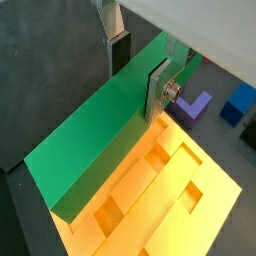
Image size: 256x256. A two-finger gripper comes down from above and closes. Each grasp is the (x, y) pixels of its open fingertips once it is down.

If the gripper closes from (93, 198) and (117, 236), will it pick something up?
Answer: No

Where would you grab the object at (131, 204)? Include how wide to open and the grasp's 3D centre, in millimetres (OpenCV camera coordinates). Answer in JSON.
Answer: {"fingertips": [[122, 169], [146, 203]], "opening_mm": 56, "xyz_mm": [14, 68, 249]}

